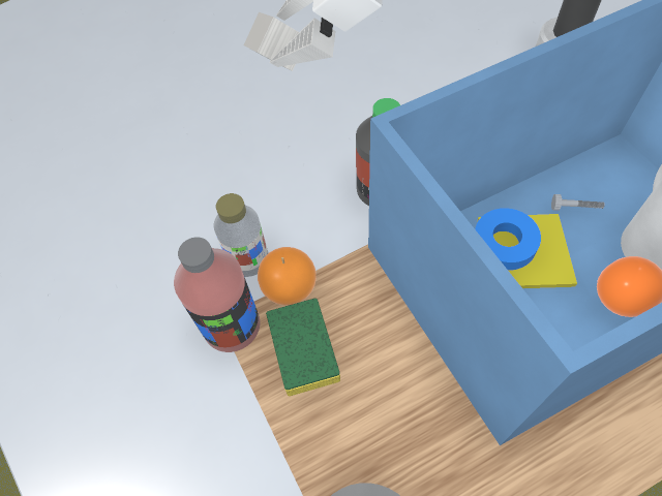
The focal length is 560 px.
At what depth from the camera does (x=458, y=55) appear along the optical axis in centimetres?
84.6

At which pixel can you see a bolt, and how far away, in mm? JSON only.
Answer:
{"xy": [569, 203], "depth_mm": 683}

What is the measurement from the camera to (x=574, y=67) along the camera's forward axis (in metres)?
0.569

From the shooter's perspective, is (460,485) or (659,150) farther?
(659,150)

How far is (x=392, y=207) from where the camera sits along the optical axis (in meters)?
0.542

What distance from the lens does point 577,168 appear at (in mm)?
724

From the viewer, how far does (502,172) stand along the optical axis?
67.1 centimetres

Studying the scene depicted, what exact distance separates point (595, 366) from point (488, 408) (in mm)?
159

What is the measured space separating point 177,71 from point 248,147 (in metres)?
0.201

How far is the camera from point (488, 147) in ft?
2.001

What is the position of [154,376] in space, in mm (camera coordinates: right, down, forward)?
(-194, 141, 611)

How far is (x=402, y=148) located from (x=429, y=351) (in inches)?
9.58

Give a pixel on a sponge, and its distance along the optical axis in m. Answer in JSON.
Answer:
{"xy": [302, 347], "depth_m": 0.590}

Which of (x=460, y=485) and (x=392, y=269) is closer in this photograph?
(x=460, y=485)

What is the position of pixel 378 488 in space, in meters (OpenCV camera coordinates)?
(0.043, 0.222, 0.522)

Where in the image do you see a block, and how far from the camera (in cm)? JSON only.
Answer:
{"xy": [269, 36], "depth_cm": 68.1}

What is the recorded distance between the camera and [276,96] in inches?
32.37

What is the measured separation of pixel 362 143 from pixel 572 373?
1.145 feet

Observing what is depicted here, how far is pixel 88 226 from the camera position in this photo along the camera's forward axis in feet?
2.358
